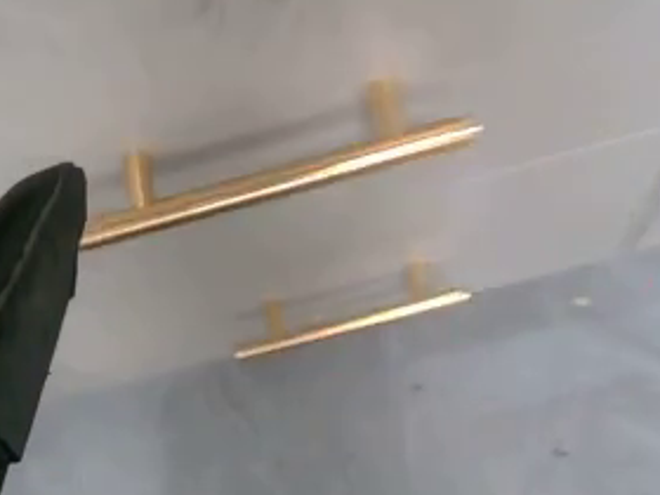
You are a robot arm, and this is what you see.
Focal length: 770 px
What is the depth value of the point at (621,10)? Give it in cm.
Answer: The camera is 31.3 centimeters from the point at (621,10).
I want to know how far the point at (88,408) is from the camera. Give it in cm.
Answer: Approximately 75.2 centimeters.
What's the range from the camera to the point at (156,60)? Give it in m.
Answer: The point at (156,60) sits about 0.263 meters away.
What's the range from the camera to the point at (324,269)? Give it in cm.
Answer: It's 49.2 centimeters away.
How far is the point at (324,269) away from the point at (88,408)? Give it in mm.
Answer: Estimated: 374 millimeters.
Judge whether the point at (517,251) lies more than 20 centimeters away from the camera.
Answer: Yes
